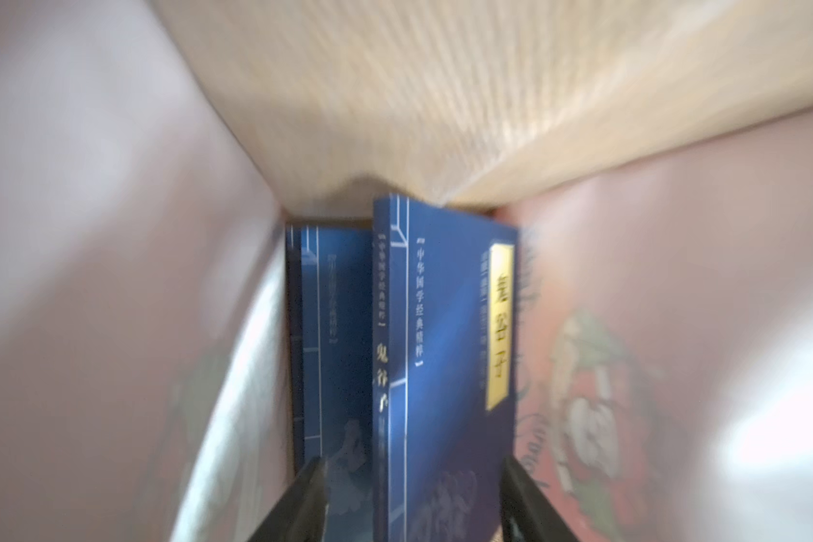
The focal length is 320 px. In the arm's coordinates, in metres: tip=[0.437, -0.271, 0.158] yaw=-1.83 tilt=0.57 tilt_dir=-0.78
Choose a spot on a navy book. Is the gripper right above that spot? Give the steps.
Navy book: at (446, 350)
Where the gripper would land: (392, 442)
Offset right in the image: about 0.030 m
Offset up in the image: about 0.027 m
Image right, in the arm's axes = (cos(yaw), sin(yaw)) = (cos(-1.83), sin(-1.83)) = (-0.256, -0.967)
Image up, in the arm's axes = (-sin(yaw), cos(yaw)) = (0.967, -0.256)
Move = offset right * image right + offset up * image up = 0.030 * (-0.256, -0.967) + 0.027 * (0.967, -0.256) = (0.018, -0.036) m
Goal = tip + move = (0.437, -0.271) + (0.018, -0.036) = (0.455, -0.307) m
Distance to move = sqrt(0.018^2 + (-0.036)^2) = 0.040 m
Lined up (within 0.02 m)? 0.040 >= 0.02, so no
